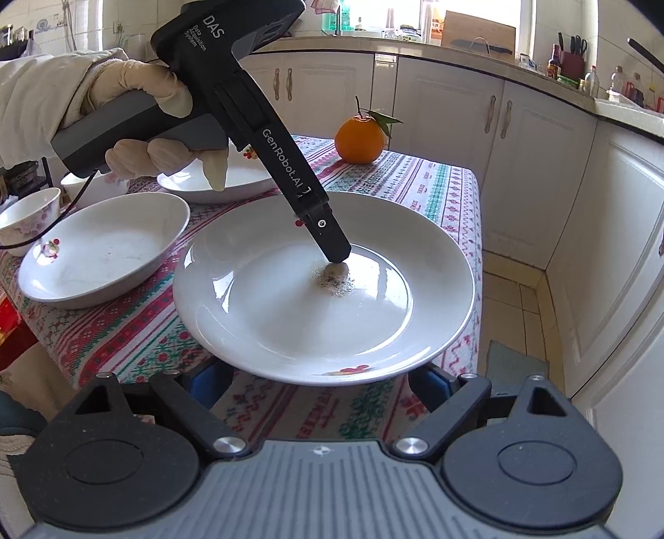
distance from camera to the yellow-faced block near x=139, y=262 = not in this picture
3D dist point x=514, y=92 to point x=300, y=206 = 1071 mm
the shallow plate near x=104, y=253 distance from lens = 249 mm
